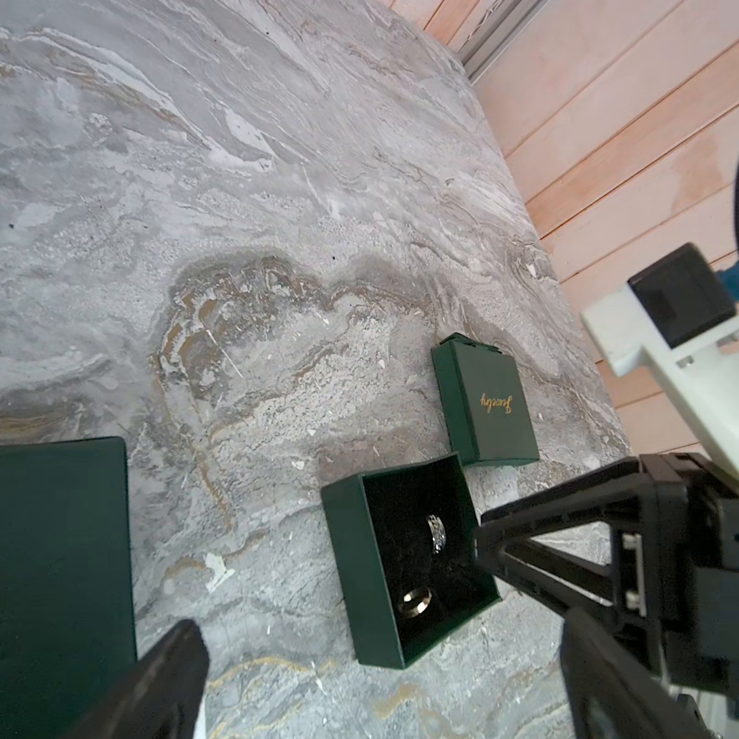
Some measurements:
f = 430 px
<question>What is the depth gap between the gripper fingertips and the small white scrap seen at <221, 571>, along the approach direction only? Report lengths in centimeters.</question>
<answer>I'd say 6.5 cm.</answer>
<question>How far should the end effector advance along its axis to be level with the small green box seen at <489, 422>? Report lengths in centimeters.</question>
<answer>20.1 cm more.</answer>
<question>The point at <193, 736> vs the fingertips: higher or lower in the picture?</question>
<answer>In the picture, the point at <193, 736> appears lower than the fingertips.</answer>
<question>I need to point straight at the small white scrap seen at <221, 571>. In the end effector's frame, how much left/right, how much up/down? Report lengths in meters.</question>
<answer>It's 0.067 m to the left and 0.055 m down.</answer>
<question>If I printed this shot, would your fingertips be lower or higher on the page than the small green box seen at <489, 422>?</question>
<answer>In the shot, the fingertips appear lower than the small green box seen at <489, 422>.</answer>
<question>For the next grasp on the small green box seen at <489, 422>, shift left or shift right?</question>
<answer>Looks like right.</answer>
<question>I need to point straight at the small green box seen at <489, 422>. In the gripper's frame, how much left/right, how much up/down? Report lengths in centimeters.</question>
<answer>The sideways and vertical offset from the gripper's axis to the small green box seen at <489, 422> is 7.6 cm to the right and 7.0 cm down.</answer>
